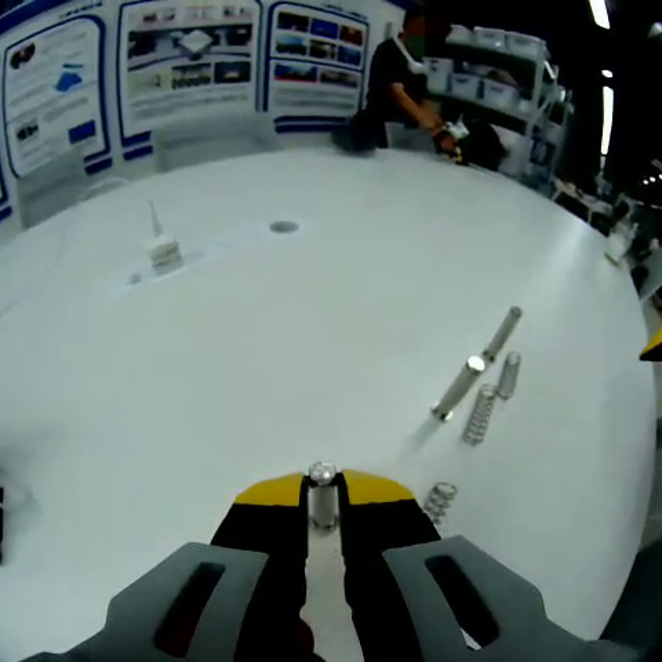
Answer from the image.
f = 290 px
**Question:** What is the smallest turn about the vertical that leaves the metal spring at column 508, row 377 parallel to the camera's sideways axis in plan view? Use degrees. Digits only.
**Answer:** 53

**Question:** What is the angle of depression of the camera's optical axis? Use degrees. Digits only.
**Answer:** 44

